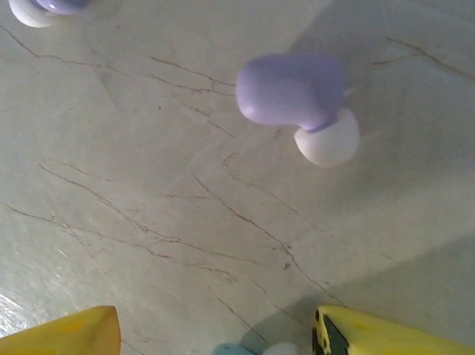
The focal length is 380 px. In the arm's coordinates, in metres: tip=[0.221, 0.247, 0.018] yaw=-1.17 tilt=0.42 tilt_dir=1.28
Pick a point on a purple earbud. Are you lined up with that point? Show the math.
Purple earbud: pixel (285, 90)
Spot straight below the gripper: (226, 307)
Offset right in the image ≈ 0.016 m
Offset up in the image ≈ 0.056 m
Image right, in the arm's axes = (cos(yaw), sin(yaw)) = (cos(-1.17), sin(-1.17)) = (0.390, -0.921)
Image up, in the arm's axes = (-sin(yaw), cos(yaw)) = (0.921, 0.390)
Move = offset right × image right + offset up × image up = 0.016 × (0.390, -0.921) + 0.056 × (0.921, 0.390) = (0.058, 0.007) m
New position = tip + move = (0.221, 0.247) + (0.058, 0.007) = (0.279, 0.254) m
Distance to move = √(0.058² + 0.007²) = 0.058 m
Lined up (within 0.02 m)? 0.058 ≥ 0.02, so no
